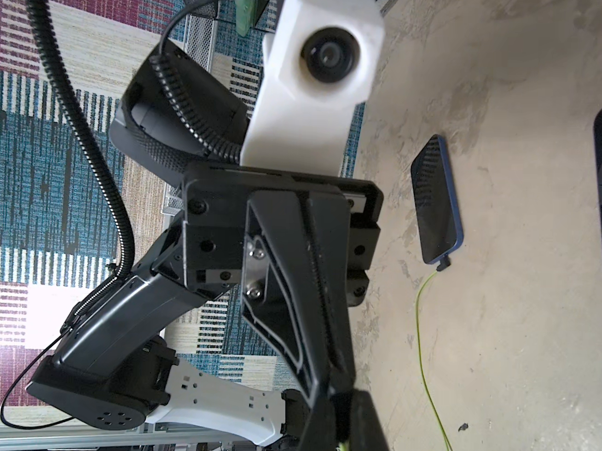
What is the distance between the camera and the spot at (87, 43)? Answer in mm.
705 mm
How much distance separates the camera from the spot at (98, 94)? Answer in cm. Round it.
72 cm
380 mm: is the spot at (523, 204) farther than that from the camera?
no
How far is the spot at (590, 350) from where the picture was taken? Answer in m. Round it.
0.18 m
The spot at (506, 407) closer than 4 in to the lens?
no
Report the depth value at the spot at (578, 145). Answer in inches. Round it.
8 in
